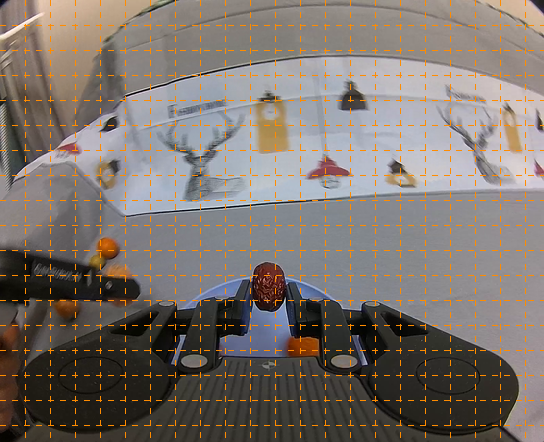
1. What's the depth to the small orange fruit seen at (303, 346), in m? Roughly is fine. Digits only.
0.21
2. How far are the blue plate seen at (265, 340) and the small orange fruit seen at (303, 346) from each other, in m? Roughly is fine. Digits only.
0.05
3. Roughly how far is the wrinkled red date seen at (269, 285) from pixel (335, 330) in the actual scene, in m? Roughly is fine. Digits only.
0.06
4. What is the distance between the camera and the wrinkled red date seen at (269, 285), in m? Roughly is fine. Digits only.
0.13
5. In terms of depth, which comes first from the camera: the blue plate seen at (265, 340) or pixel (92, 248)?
blue plate seen at (265, 340)
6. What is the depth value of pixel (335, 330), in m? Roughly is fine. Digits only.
0.07
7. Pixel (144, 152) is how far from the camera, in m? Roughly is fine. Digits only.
0.53
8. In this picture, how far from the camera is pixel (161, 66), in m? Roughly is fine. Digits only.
0.45
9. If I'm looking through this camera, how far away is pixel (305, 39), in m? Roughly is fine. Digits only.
0.41
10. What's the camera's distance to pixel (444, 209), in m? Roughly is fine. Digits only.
0.35
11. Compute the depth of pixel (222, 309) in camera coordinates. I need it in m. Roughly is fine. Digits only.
0.10
